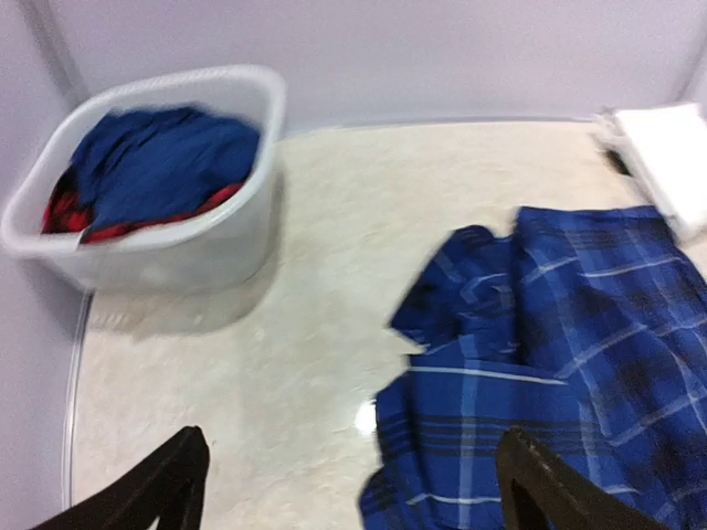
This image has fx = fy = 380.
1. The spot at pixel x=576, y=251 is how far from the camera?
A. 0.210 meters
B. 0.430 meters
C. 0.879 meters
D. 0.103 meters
B
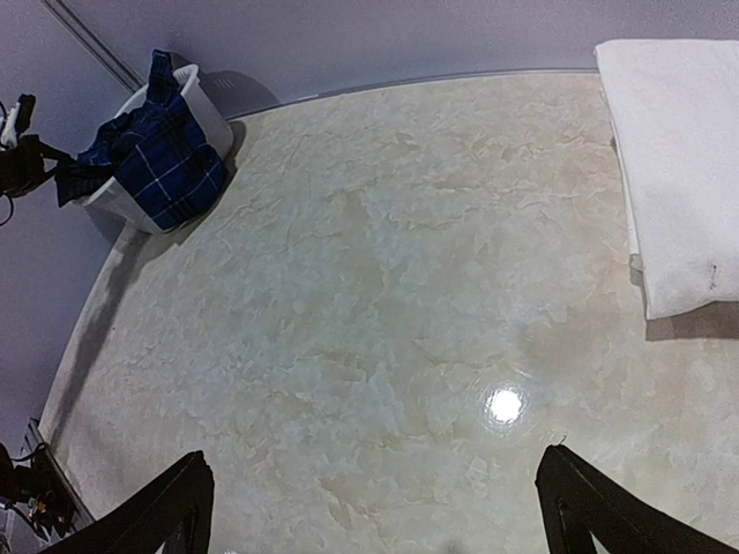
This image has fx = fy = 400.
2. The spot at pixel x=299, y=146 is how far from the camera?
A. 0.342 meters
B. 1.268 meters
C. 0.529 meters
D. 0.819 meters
C
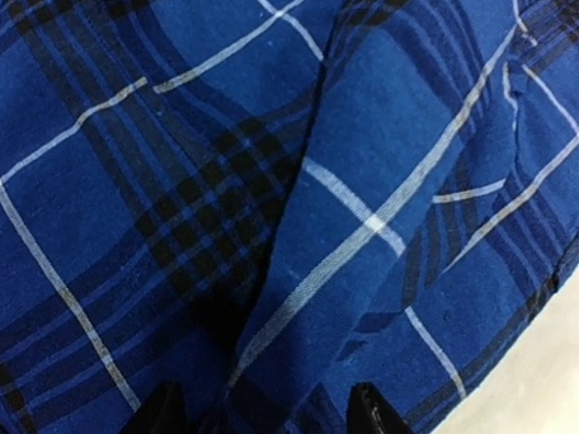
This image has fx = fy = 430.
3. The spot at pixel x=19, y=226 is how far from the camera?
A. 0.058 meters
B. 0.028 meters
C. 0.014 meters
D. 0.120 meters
D
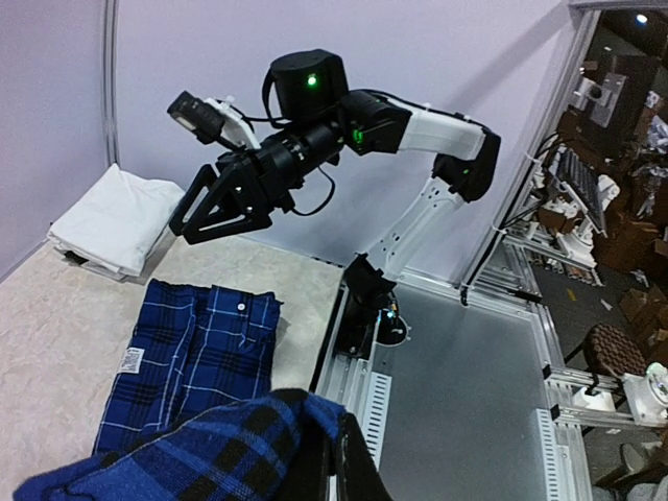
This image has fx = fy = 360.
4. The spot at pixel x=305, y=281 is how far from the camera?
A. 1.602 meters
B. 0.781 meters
B
